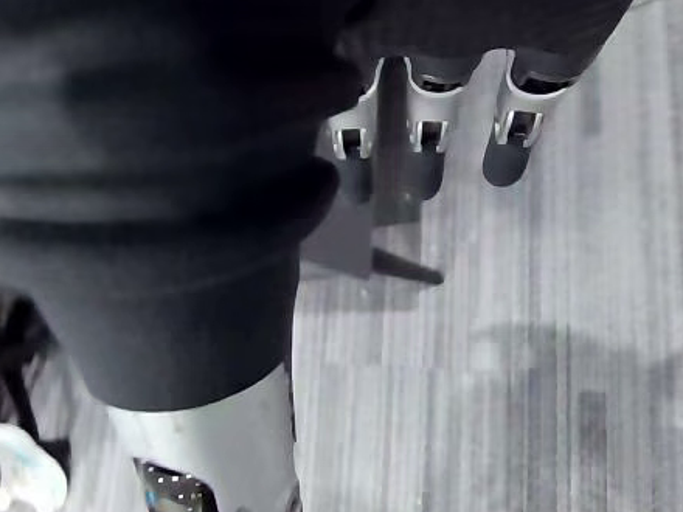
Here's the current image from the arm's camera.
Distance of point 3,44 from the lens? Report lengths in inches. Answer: Approximately 1.6 in
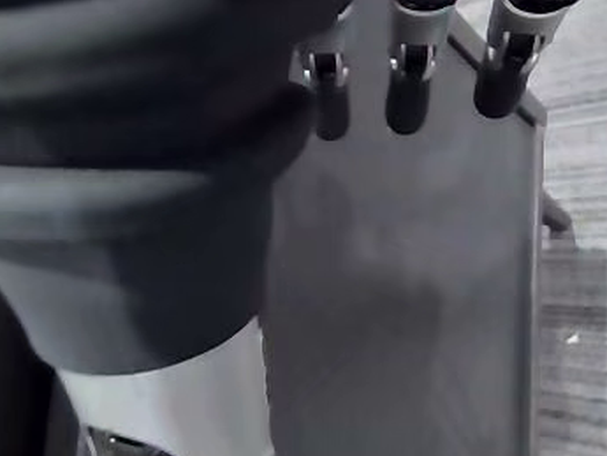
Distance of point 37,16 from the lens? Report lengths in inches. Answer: Approximately 1.7 in
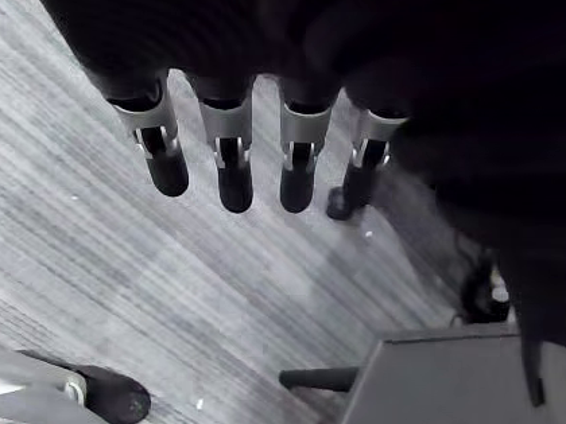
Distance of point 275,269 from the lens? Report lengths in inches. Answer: Approximately 27.8 in
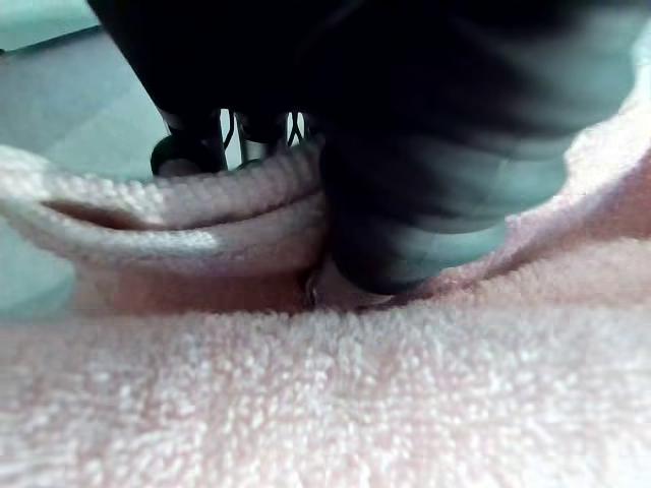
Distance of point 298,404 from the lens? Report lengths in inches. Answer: Approximately 3.5 in
